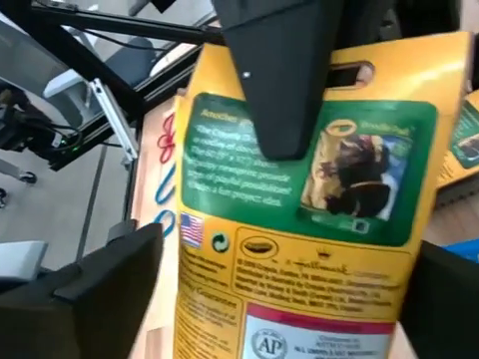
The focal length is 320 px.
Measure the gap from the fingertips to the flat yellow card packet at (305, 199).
0.038 meters
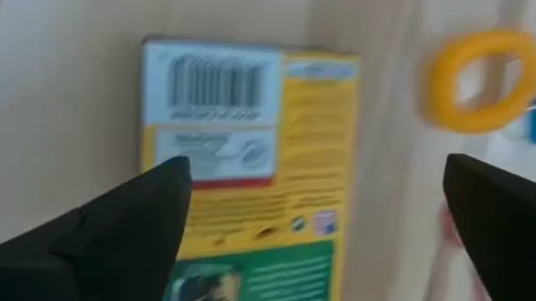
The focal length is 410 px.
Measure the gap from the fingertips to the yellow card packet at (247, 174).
0.029 meters
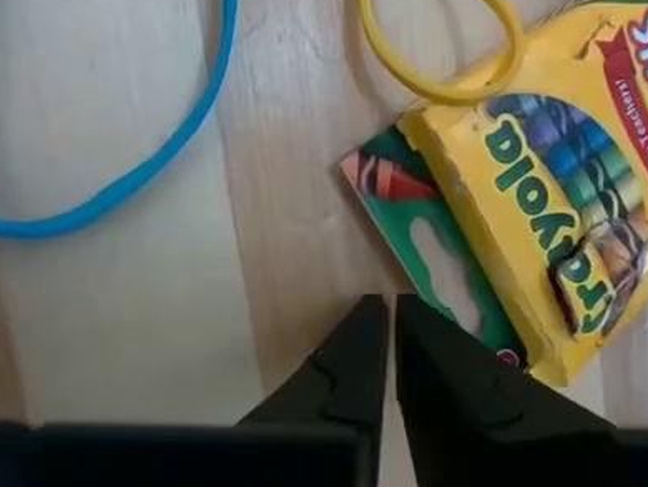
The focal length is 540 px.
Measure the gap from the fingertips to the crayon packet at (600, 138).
0.054 meters
